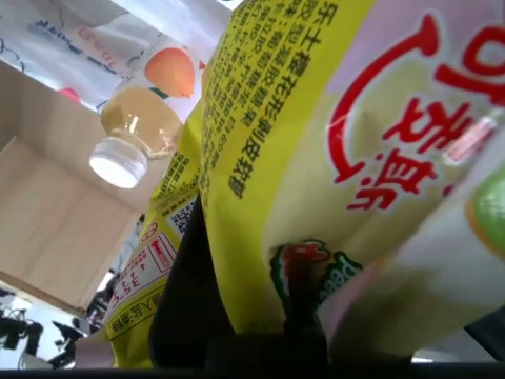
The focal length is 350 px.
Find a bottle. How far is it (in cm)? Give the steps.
Location: (146, 111)
Endpoints: (101, 176), (193, 58)
Size in pixels = sqrt((193 - 101)^2 + (176 - 58)^2) = 150 px
Real size: about 11.6 cm
Depth = focal length * real size / size in pixels = 350 * 11.6 / 150 = 27.1 cm
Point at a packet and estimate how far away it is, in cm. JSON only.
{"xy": [328, 151], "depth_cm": 5.5}
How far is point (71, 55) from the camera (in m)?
0.34
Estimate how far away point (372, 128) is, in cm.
5.2
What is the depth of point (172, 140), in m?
0.26
